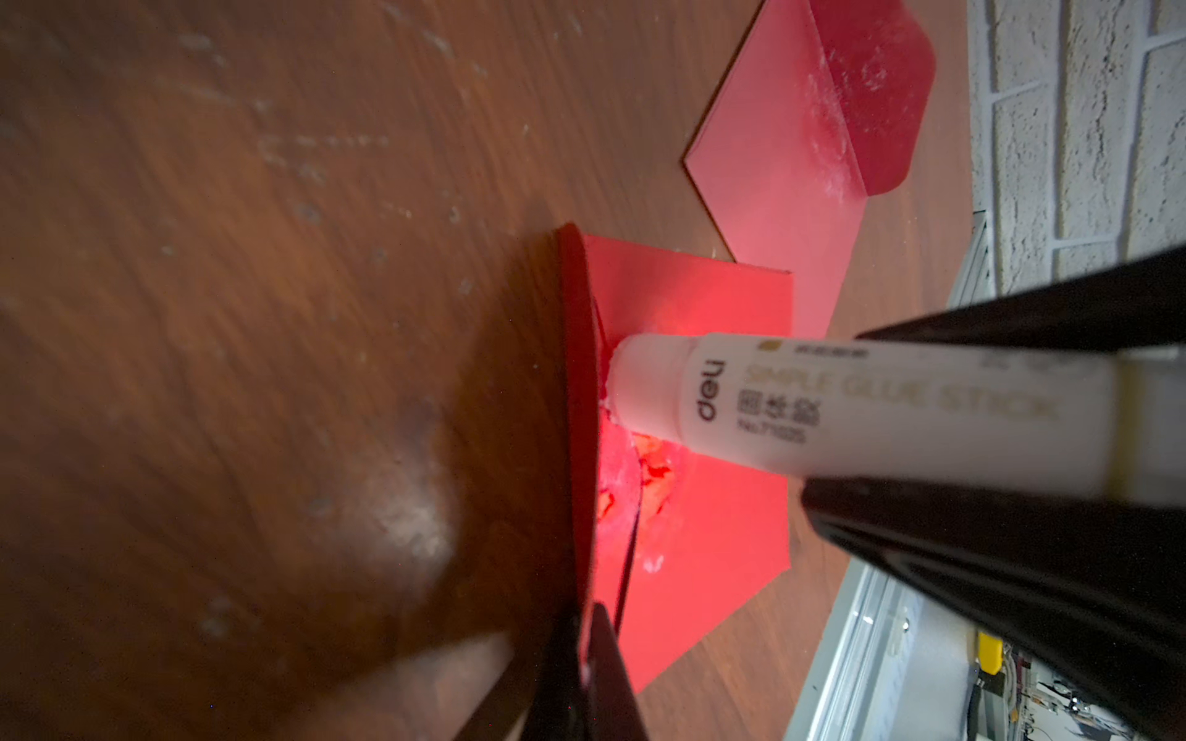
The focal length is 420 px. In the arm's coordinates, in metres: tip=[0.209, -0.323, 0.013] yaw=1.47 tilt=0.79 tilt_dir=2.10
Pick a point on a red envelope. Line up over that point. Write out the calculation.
Red envelope: pixel (710, 541)
Spot straight below the gripper: (572, 609)
Offset right in the image ~ 0.052 m
Offset up in the image ~ 0.003 m
Image right, in the arm's axes = (cos(yaw), sin(yaw)) = (cos(1.47), sin(1.47)) = (0.101, 0.995)
Image up, in the arm's axes = (-sin(yaw), cos(yaw)) = (-0.995, 0.101)
Move = offset right * image right + offset up * image up = 0.052 * (0.101, 0.995) + 0.003 * (-0.995, 0.101) = (0.002, 0.052) m
New position = tip + move = (0.209, -0.323) + (0.002, 0.052) = (0.211, -0.271) m
Distance to move = sqrt(0.002**2 + 0.052**2) = 0.052 m
Lined up already (within 0.02 m)? 0.052 >= 0.02, so no
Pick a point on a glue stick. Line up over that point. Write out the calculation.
Glue stick: pixel (1019, 420)
Spot straight below the gripper: (572, 609)
Offset right in the image ~ 0.016 m
Offset up in the image ~ 0.047 m
Image right, in the arm's axes = (cos(yaw), sin(yaw)) = (cos(1.47), sin(1.47)) = (0.101, 0.995)
Image up, in the arm's axes = (-sin(yaw), cos(yaw)) = (-0.995, 0.101)
Move = offset right * image right + offset up * image up = 0.016 * (0.101, 0.995) + 0.047 * (-0.995, 0.101) = (-0.045, 0.021) m
New position = tip + move = (0.209, -0.323) + (-0.045, 0.021) = (0.164, -0.302) m
Distance to move = sqrt((-0.045)**2 + 0.021**2) = 0.050 m
Lined up already (within 0.02 m)? 0.050 >= 0.02, so no
